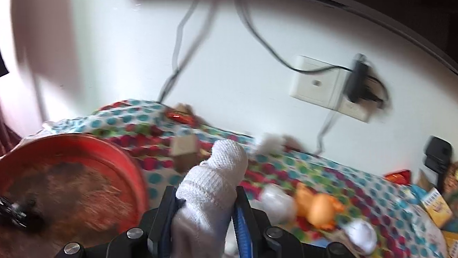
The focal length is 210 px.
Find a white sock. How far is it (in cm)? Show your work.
Position in the image: (208, 188)
Opposite edges: (176, 197), (232, 213)
Size in pixels = √((232 − 176)² + (213 − 197)²) = 58 px
Physical size ≈ 3.0 cm
Distance = focal length × physical size ÷ size in pixels = 210 × 3.0 ÷ 58 = 10.9 cm
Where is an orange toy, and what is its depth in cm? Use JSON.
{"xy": [319, 208], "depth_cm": 26.5}
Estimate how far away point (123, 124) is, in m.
0.432
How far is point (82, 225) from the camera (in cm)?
24.6
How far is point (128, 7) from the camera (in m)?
0.423
